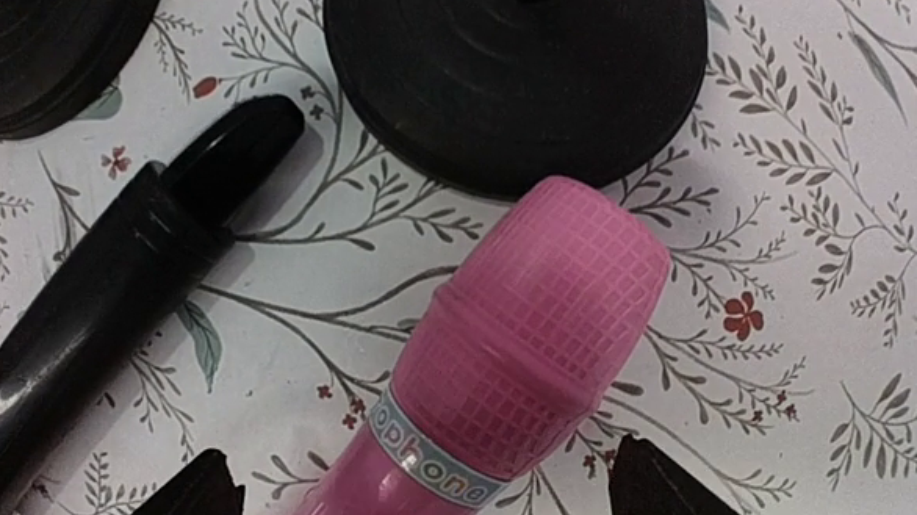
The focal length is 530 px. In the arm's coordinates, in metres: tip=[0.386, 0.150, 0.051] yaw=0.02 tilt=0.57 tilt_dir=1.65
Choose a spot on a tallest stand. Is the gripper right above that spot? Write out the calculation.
Tallest stand: at (518, 28)
Where the gripper would land: (426, 468)
Offset right in the picture ≈ 0.025 m
Offset up in the picture ≈ 0.101 m
Picture right, in the arm's axes = (cos(yaw), sin(yaw)) = (cos(0.02), sin(0.02)) = (1.000, 0.020)
Picture up, in the arm's axes = (-sin(yaw), cos(yaw)) = (-0.020, 1.000)
Move = offset right · picture right + offset up · picture up = 0.025 · (1.000, 0.020) + 0.101 · (-0.020, 1.000) = (0.023, 0.102) m
New position = tip + move = (0.386, 0.150) + (0.023, 0.102) = (0.409, 0.252) m
Length of the move = √(0.023² + 0.102²) = 0.105 m
Lined up (within 0.02 m)? 0.105 ≥ 0.02, so no
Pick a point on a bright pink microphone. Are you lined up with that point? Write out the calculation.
Bright pink microphone: at (515, 352)
Where the gripper would land: (426, 468)
Offset right in the picture ≈ 0.017 m
Offset up in the picture ≈ 0.024 m
Picture right, in the arm's axes = (cos(yaw), sin(yaw)) = (cos(0.02), sin(0.02)) = (1.000, 0.020)
Picture up, in the arm's axes = (-sin(yaw), cos(yaw)) = (-0.020, 1.000)
Move = offset right · picture right + offset up · picture up = 0.017 · (1.000, 0.020) + 0.024 · (-0.020, 1.000) = (0.017, 0.024) m
New position = tip + move = (0.386, 0.150) + (0.017, 0.024) = (0.403, 0.174) m
Length of the move = √(0.017² + 0.024²) = 0.029 m
Lined up (within 0.02 m)? 0.029 ≥ 0.02, so no
